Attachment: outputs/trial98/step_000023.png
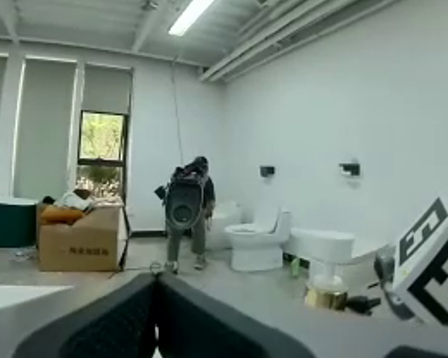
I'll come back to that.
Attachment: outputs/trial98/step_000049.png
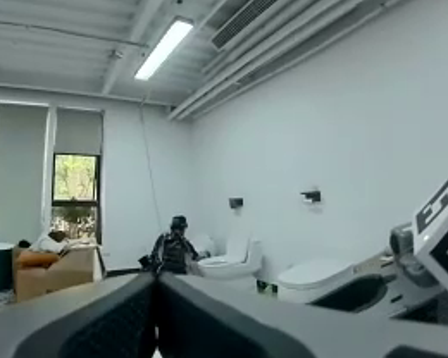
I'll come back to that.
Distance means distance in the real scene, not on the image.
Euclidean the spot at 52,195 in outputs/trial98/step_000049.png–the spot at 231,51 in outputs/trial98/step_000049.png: 302 centimeters.
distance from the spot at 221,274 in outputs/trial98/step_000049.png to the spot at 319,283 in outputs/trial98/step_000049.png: 112 centimeters.
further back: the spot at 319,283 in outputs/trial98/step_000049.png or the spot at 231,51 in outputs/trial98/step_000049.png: The spot at 231,51 in outputs/trial98/step_000049.png.
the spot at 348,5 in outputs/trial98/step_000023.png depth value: 222 centimeters.
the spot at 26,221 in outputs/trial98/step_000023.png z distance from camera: 228 centimeters.
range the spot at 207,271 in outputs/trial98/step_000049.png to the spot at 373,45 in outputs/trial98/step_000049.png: 257 centimeters.
